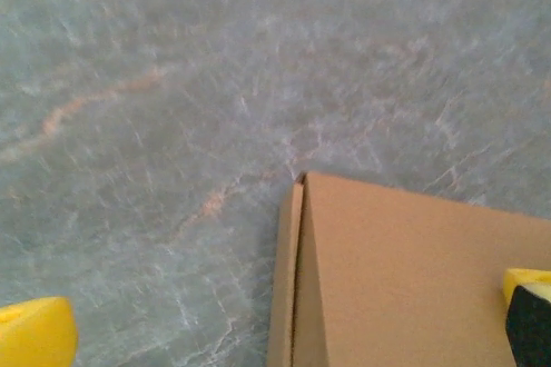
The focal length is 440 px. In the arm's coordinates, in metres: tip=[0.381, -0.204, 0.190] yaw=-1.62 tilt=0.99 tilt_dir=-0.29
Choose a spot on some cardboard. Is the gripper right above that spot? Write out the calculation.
Cardboard: pixel (390, 310)
Where the gripper would land: (185, 353)
Gap right in the picture ≈ 0.087 m
Gap up in the picture ≈ 0.016 m
Picture right, in the arm's axes = (cos(yaw), sin(yaw)) = (cos(-1.62), sin(-1.62)) = (-0.049, -0.999)
Picture up, in the arm's axes = (-sin(yaw), cos(yaw)) = (0.999, -0.049)
Move = gap right × picture right + gap up × picture up = 0.087 × (-0.049, -0.999) + 0.016 × (0.999, -0.049) = (0.012, -0.088) m
Goal = tip + move = (0.381, -0.204) + (0.012, -0.088) = (0.393, -0.292) m
Length of the move = √(0.012² + (-0.088)²) = 0.089 m
Lined up (within 0.02 m)? 0.089 ≥ 0.02, so no
